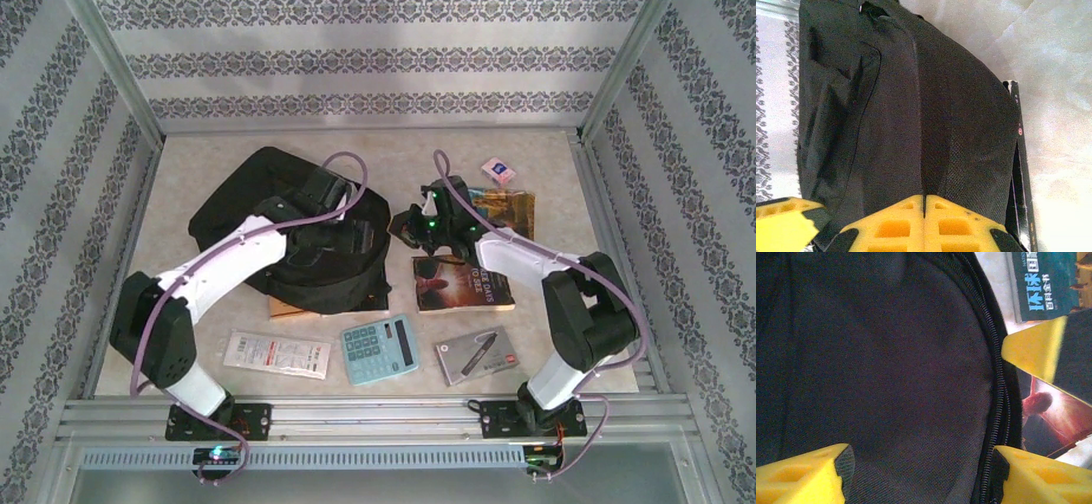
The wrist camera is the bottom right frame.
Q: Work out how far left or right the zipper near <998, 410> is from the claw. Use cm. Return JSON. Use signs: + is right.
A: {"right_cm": 5.7}
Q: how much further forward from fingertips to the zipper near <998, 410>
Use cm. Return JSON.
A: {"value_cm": 6.0}
